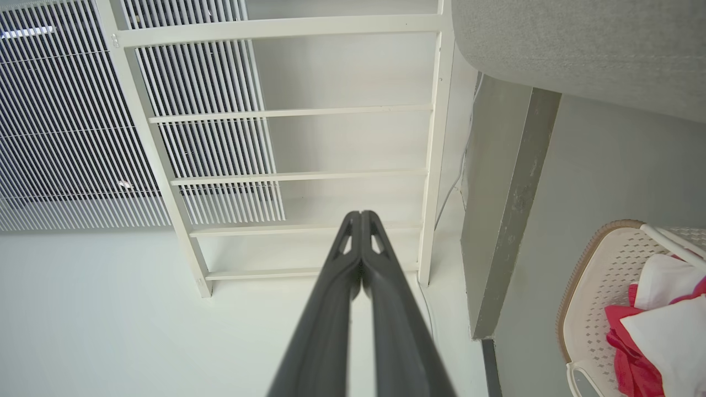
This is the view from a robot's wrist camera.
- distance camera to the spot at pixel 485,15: 0.288m
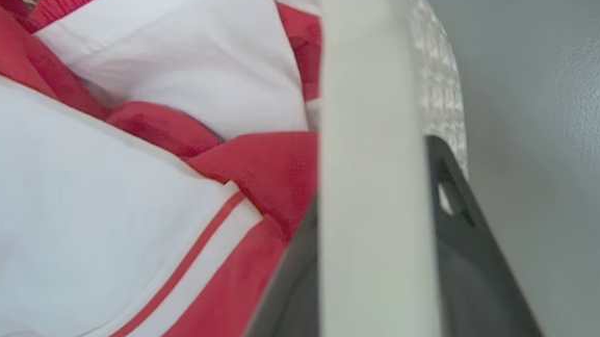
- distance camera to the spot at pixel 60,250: 0.188m
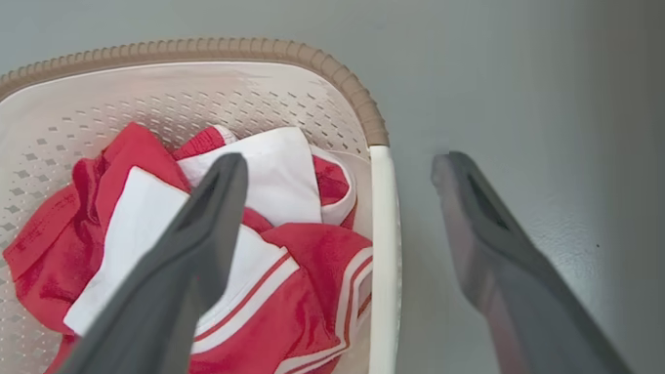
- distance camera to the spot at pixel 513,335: 0.074m
